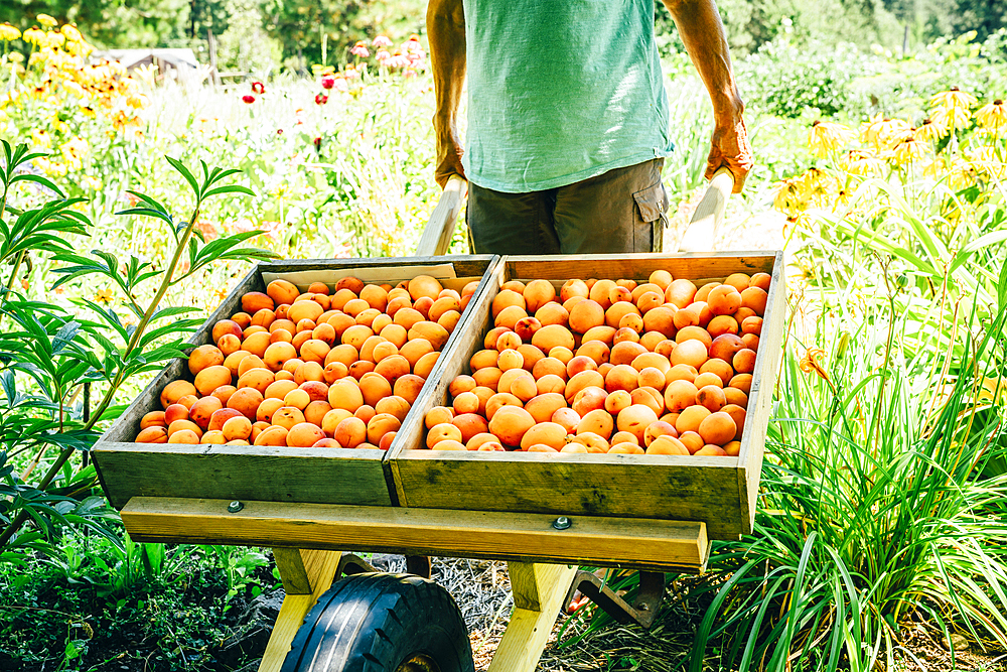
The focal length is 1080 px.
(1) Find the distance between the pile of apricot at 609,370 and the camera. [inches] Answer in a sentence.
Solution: Looking through the camera, the pile of apricot at 609,370 is about 54.8 inches away.
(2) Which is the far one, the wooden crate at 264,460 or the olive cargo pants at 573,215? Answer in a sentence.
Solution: Of the wooden crate at 264,460 and the olive cargo pants at 573,215, the one farther from the camera is the olive cargo pants.
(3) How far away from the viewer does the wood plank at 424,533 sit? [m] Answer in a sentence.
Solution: The camera sees the wood plank at 424,533 at a depth of 1.242 meters.
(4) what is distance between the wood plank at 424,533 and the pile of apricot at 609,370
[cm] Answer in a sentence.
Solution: A straight line from the wood plank at 424,533 to the pile of apricot at 609,370 would be 32.9 centimeters long.
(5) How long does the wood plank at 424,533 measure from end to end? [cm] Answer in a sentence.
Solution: The actual length of the wood plank at 424,533 is close to 67.6 centimeters.
